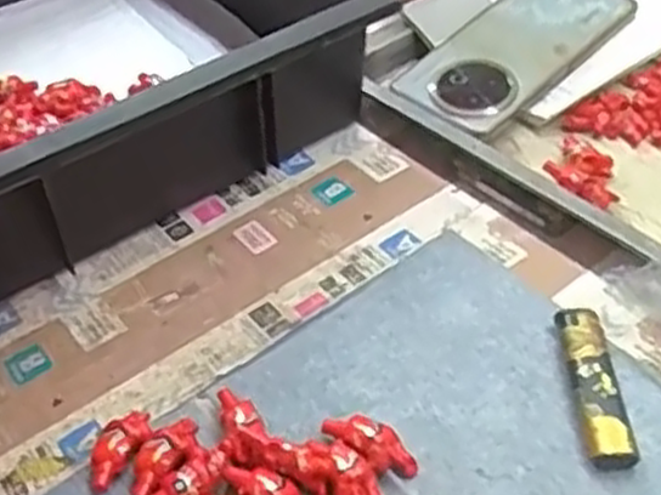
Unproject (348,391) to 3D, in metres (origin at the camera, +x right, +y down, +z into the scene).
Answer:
(0.008, 0.065, 0.410)

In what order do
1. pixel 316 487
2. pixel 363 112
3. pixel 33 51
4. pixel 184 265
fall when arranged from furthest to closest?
pixel 33 51
pixel 363 112
pixel 184 265
pixel 316 487

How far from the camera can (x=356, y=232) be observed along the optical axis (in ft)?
1.591

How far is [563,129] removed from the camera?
53.1 centimetres

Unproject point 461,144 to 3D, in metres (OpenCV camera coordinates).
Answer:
(0.072, -0.057, 0.502)

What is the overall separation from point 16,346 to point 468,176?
0.829ft

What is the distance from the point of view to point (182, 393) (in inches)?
16.34

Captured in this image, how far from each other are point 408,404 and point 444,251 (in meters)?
0.099

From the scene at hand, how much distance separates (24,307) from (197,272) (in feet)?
0.295

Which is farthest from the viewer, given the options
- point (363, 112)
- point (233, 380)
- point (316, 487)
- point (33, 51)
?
point (33, 51)

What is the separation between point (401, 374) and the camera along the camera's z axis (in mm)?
414

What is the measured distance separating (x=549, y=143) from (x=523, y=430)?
7.71 inches

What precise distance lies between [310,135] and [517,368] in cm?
19.3

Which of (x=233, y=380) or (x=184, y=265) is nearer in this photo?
(x=233, y=380)

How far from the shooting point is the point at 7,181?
0.400 m

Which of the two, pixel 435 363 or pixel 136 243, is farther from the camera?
pixel 136 243

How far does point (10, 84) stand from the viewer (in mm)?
542

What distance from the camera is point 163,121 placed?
432 millimetres

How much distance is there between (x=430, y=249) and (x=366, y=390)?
97 millimetres

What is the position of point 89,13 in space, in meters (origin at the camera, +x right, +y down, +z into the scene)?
(-0.179, -0.173, 0.656)

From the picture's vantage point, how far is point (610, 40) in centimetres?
56.5

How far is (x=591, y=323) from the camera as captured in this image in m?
0.418

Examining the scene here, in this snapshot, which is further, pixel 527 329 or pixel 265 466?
pixel 527 329
